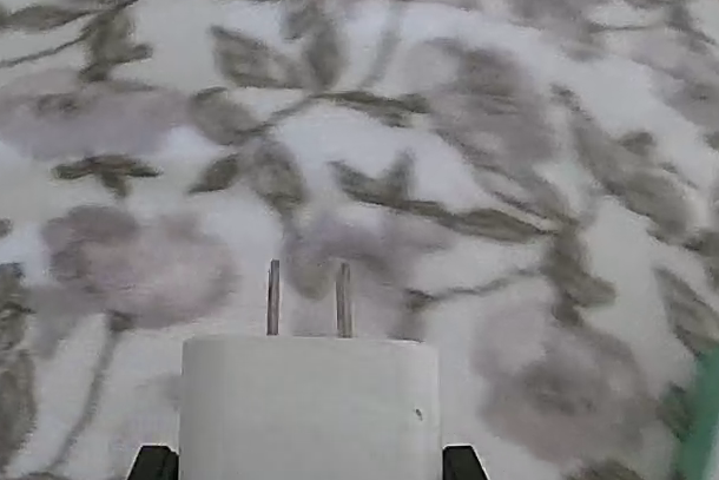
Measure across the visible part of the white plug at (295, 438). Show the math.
True span ≈ 4.0 cm
Opposite edges: (179, 438), (440, 438)
Span in pixels = 440 − 179 = 261 px
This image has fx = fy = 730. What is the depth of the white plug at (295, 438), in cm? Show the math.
Depth = focal length × true span ÷ span in pixels = 730 × 4.0 ÷ 261 = 11.2 cm
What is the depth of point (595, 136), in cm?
29.1
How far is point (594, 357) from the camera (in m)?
0.26
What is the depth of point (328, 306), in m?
0.25
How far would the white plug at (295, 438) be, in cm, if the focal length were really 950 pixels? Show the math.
Depth = focal length × true span ÷ span in pixels = 950 × 4.0 ÷ 261 = 14.6 cm
